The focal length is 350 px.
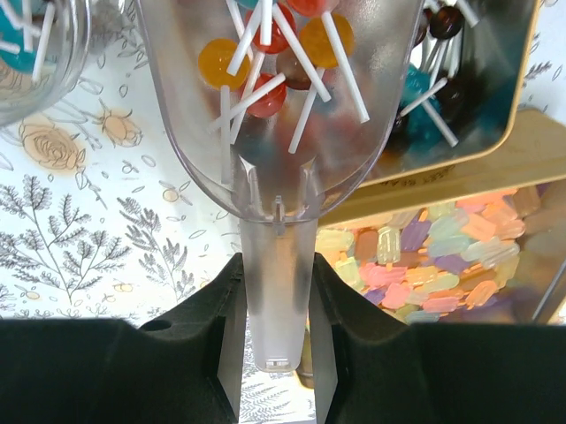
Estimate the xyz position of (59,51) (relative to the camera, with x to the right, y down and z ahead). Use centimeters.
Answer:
(-9.3, -6.8, 14.2)

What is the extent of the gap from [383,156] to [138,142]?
0.13 metres

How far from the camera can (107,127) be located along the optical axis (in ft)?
0.58

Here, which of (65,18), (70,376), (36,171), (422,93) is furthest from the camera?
(36,171)

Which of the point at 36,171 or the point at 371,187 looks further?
the point at 36,171

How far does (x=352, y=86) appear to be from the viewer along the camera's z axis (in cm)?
8.8

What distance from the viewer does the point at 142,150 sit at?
0.611 ft

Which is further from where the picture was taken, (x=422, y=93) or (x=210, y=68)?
(x=422, y=93)

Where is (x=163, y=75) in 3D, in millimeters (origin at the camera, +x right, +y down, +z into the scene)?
(-29, -34, 83)

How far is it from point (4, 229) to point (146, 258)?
3.36 inches

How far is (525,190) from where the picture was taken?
0.700 feet

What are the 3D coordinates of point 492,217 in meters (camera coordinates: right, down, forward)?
(0.137, 0.001, 0.227)

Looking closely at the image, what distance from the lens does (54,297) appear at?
0.26 m

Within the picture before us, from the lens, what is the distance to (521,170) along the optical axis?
15.6 centimetres

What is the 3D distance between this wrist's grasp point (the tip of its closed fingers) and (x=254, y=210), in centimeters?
5.3

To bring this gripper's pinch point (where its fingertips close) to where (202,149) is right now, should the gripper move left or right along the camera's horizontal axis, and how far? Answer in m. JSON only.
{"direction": "left", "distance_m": 0.020}

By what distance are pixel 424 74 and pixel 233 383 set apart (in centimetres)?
15.2

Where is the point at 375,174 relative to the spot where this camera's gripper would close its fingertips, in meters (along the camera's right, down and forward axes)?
(0.043, -0.038, 0.008)

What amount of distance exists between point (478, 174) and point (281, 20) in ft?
0.40

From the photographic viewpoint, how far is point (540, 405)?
0.097ft

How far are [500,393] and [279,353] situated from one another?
118mm

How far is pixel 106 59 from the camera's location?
15.5 cm

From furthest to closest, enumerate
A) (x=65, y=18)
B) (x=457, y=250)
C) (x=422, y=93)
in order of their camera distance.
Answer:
1. (x=457, y=250)
2. (x=422, y=93)
3. (x=65, y=18)

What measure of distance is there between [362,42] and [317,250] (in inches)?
6.34

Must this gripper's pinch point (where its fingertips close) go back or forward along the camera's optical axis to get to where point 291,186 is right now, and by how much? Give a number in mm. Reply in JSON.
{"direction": "back", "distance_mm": 49}

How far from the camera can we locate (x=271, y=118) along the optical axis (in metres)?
0.09
